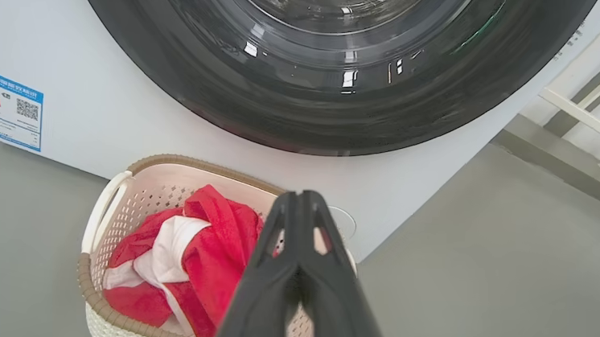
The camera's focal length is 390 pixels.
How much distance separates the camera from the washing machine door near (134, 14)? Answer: 39.4cm
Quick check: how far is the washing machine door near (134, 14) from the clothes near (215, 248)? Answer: 26.7cm
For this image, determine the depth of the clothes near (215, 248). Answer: 45.9cm
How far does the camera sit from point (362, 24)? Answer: 44.5cm
